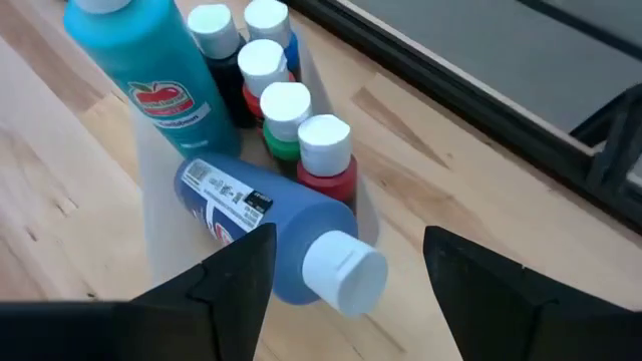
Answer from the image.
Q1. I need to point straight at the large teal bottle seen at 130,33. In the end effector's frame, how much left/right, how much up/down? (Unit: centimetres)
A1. 9.6 cm left, 6.7 cm up

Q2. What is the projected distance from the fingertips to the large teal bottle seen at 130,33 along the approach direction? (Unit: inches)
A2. 2.5 in

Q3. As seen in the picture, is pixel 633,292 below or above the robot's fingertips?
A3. below

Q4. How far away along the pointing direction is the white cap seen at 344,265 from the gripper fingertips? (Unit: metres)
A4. 0.006 m

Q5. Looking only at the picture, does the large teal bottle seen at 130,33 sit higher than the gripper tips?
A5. yes

